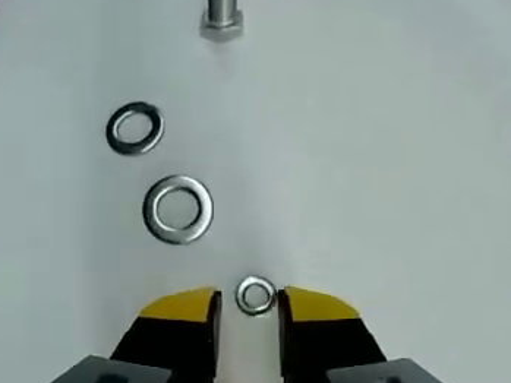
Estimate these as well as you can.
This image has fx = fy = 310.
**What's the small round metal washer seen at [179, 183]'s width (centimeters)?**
3.6 cm

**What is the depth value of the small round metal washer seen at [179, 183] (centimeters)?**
16.3 cm

